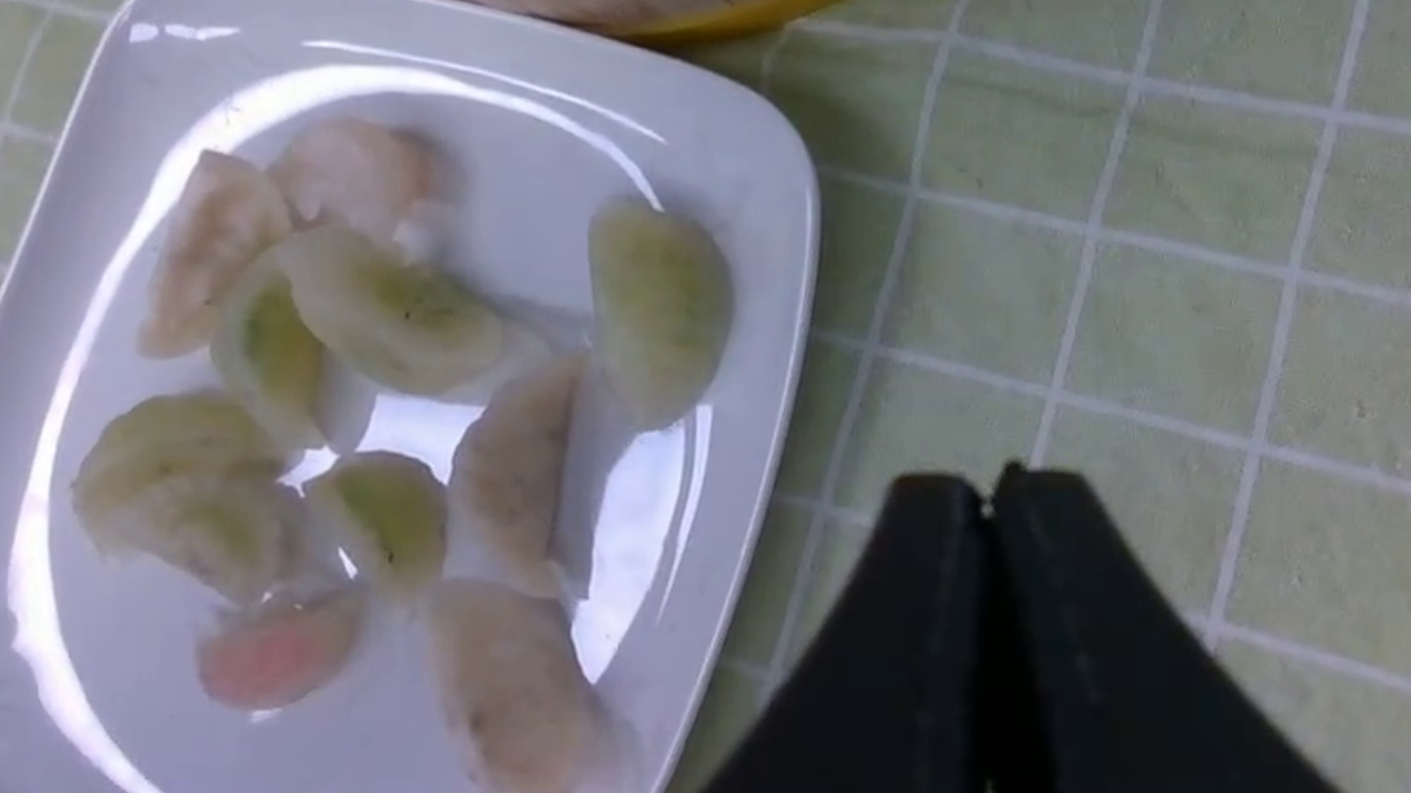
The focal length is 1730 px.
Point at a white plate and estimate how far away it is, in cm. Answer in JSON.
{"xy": [23, 702], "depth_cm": 45.6}
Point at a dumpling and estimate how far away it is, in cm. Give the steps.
Pixel: (227, 222)
Endpoints: (165, 357), (256, 168)
Span in the image = √((256 - 165)² + (357 - 168)²) = 210 px
Physical span ≈ 5.6 cm
Distance from the camera = focal length × physical span / span in the image = 1730 × 5.6 / 210 = 46.1 cm
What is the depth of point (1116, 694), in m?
0.085
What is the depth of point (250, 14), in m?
0.485
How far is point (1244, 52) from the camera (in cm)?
41.2
